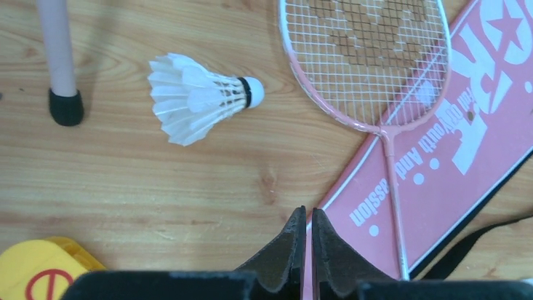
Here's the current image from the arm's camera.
Q: Which way to the yellow-and-red block seen at (30, 287) from the tool tip, left or right?
A: left
